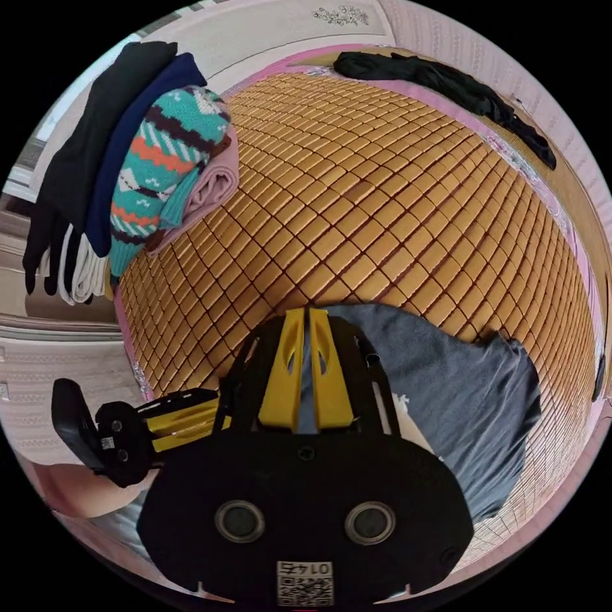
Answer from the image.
* **camera range to the point at x=195, y=377:** 25 cm
* **camera range to the point at x=437, y=442:** 16 cm
* **camera range to the point at x=454, y=256:** 18 cm
* **camera range to the point at x=357, y=155:** 21 cm
* **camera range to the point at x=438, y=254:** 18 cm
* **camera range to the point at x=388, y=267:** 19 cm
